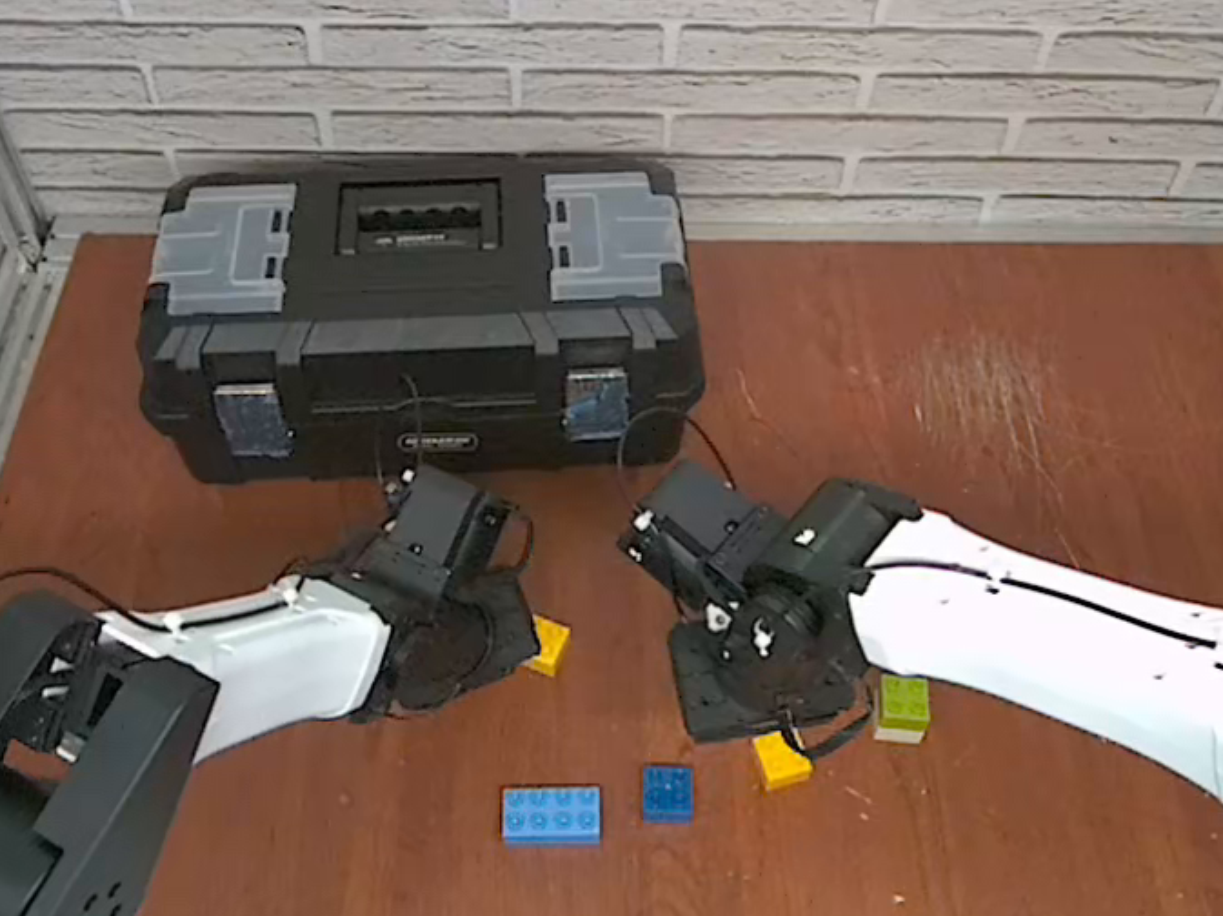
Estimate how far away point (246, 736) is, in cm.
58.4
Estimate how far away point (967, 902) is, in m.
0.856
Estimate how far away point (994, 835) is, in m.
0.882
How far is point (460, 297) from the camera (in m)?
0.946
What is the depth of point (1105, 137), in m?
1.195
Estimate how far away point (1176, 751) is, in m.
0.507
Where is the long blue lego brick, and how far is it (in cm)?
(535, 816), 87.2 cm
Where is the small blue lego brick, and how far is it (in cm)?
(669, 793), 87.7 cm
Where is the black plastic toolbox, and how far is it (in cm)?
(300, 318), 92.4 cm
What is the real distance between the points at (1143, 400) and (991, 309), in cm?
15.0
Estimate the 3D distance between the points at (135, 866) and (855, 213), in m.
0.936
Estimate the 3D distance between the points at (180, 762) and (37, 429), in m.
0.686
